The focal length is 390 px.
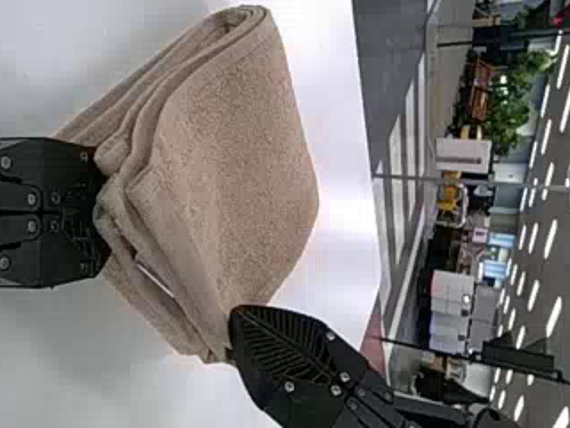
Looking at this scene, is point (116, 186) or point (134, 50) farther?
point (134, 50)

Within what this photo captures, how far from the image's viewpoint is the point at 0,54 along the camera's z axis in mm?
150

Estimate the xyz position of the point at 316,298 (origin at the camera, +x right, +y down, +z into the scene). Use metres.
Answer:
(0.041, 0.115, 0.533)

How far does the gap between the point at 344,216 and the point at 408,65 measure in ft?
16.32

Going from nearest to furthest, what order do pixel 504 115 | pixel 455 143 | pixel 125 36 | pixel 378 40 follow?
pixel 125 36 < pixel 378 40 < pixel 455 143 < pixel 504 115

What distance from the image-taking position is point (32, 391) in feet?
0.59

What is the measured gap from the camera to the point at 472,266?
25.608 ft

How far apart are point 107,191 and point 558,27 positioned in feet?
23.04

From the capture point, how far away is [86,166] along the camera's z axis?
15.3 centimetres

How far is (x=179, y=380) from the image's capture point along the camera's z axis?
28.3cm

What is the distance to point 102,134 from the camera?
0.567 ft

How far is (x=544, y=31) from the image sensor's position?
567.6 centimetres

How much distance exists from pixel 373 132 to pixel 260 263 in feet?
12.35

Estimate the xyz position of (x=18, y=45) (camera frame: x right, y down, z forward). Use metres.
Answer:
(-0.115, -0.073, 0.156)

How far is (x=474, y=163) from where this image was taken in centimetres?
737.4

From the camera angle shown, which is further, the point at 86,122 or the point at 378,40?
the point at 378,40

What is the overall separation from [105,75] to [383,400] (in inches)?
8.90

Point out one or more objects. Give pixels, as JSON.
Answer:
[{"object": "towel", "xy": [239, 170]}]
